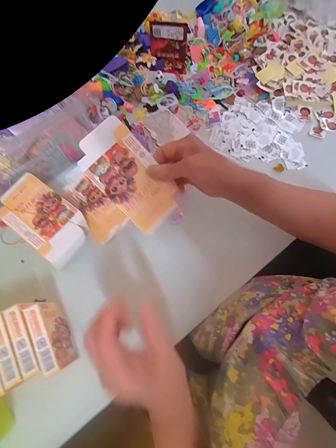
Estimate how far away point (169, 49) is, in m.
0.465
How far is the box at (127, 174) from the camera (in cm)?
29.7
